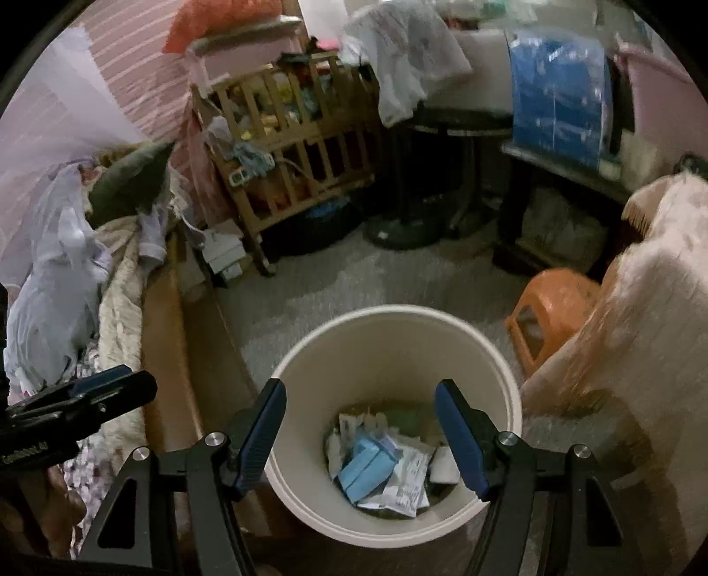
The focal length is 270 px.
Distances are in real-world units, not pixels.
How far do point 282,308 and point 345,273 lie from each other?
0.269 metres

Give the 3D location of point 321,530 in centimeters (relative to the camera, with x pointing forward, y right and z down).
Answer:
(17.2, -2.8, 17.7)

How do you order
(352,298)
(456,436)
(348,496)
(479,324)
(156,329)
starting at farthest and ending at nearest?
(352,298) → (479,324) → (348,496) → (156,329) → (456,436)

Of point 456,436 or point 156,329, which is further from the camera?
point 156,329

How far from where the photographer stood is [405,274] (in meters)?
0.955

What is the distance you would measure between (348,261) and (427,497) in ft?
2.950

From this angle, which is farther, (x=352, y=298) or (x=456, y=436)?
(x=352, y=298)

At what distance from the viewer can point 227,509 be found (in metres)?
0.049

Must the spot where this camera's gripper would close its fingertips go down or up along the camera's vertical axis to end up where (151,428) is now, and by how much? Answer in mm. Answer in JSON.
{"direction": "down", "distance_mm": 67}

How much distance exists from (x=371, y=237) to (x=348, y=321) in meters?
0.849

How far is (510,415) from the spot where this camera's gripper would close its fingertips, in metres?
0.185

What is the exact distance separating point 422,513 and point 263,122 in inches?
45.49

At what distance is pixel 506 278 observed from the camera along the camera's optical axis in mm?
842

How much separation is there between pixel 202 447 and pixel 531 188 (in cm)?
91.9

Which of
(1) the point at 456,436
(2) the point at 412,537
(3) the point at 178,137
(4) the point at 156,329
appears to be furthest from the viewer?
(3) the point at 178,137

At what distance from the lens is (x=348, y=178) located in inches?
42.27

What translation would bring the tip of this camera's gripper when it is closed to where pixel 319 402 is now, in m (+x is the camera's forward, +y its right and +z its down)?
(0.234, -0.052, 0.086)

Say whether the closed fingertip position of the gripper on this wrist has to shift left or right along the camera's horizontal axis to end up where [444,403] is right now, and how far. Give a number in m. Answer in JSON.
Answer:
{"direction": "right", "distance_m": 0.036}

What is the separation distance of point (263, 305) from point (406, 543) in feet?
3.085

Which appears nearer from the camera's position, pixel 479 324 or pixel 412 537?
pixel 412 537

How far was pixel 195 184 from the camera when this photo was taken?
119.2 cm

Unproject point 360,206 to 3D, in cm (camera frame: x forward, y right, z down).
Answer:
(115.7, 2.2, -48.1)

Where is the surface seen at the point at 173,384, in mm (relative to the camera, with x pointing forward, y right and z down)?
(216, -176, 68)

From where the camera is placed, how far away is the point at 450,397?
10.0 centimetres

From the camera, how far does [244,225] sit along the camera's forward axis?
1016mm

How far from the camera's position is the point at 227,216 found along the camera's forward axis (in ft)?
4.302

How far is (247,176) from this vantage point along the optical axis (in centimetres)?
81.7
